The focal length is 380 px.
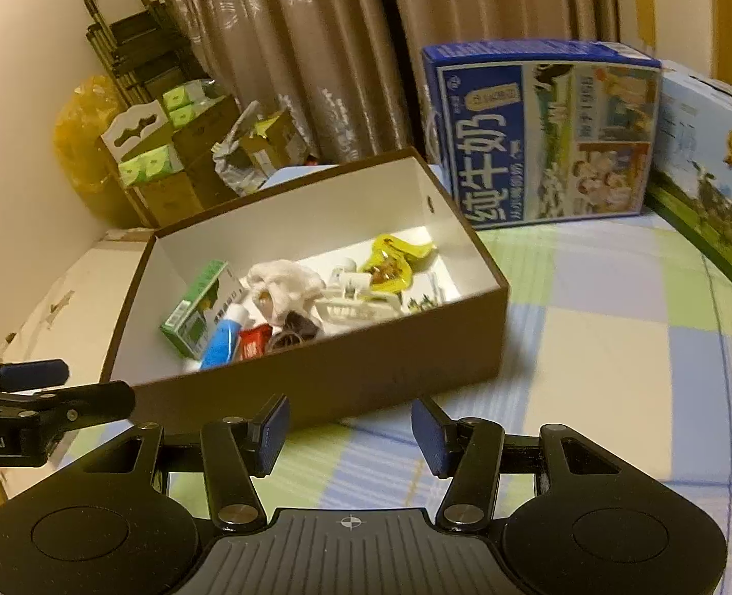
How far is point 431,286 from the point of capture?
0.395m

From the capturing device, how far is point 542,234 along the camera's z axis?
0.455 m

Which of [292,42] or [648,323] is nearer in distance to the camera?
[648,323]

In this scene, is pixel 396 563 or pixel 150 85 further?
pixel 150 85

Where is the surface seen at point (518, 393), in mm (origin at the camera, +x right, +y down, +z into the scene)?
(138, 85, 321)

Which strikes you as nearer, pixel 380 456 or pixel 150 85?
pixel 380 456

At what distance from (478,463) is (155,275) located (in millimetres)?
448

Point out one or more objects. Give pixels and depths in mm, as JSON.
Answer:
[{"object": "checked worktop", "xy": [583, 346], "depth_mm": 335}]

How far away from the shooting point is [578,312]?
1.190 feet

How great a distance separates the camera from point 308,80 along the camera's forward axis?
59.94 inches

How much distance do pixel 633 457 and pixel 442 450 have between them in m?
0.275

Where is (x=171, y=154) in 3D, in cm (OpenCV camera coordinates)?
(-59.2, -44.6, 101.7)

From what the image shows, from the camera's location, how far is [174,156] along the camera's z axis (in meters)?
1.029

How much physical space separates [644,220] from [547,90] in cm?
24.8

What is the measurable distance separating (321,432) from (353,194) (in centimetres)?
27.7

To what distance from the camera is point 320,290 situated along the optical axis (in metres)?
0.450

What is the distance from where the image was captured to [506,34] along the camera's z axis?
1.063 metres

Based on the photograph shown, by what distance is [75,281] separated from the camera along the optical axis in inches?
49.88
